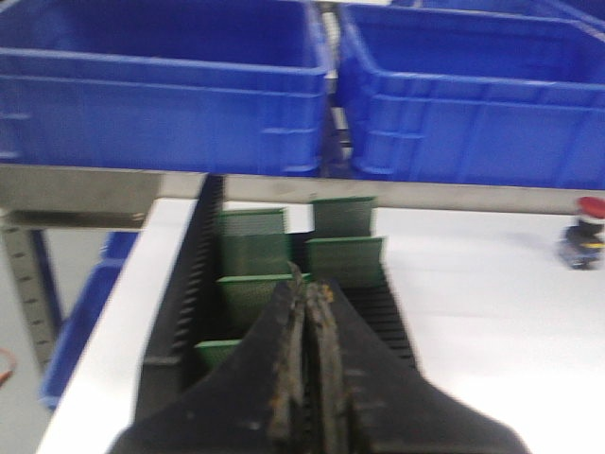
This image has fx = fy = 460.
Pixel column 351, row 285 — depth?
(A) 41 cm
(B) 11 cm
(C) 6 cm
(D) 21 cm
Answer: A
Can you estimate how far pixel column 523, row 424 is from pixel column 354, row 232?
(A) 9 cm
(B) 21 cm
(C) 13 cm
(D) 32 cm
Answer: B
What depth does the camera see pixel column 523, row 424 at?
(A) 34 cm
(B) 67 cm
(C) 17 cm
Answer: A
